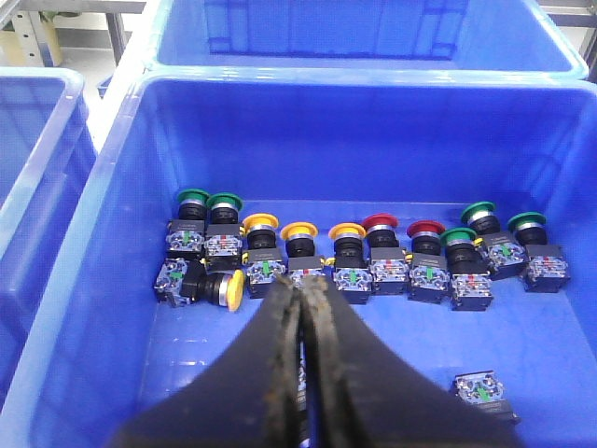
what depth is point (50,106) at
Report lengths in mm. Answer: Approx. 414 mm
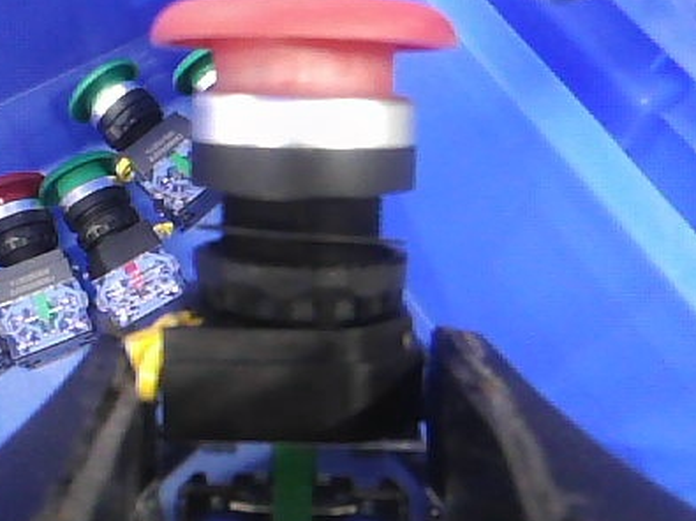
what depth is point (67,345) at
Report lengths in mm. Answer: Approx. 349 mm
